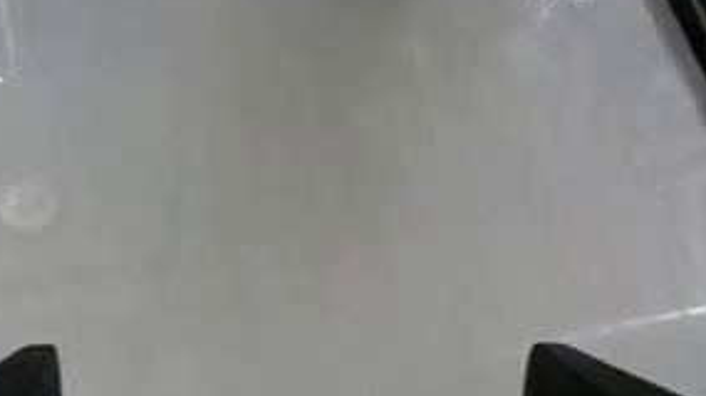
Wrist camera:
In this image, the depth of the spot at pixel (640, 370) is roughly 50.4 centimeters.
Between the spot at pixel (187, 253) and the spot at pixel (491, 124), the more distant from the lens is the spot at pixel (491, 124).
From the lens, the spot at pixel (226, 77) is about 51.0 centimeters away.
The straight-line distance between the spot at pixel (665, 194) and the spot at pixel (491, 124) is 12.2 centimeters.
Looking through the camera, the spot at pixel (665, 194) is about 56.0 centimeters away.
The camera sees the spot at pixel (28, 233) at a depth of 43.7 centimeters.
